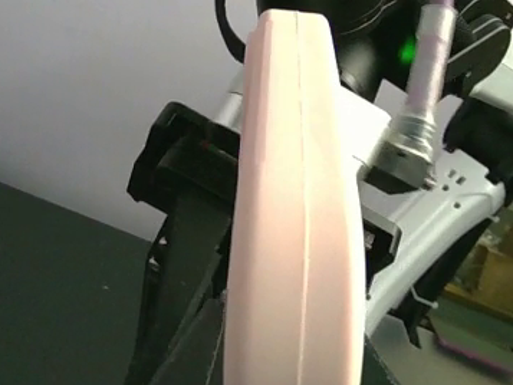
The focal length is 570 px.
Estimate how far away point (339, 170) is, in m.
0.070
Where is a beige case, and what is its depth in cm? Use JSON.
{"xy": [295, 283], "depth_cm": 6.2}
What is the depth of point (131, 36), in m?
0.706
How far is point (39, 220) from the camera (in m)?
0.665
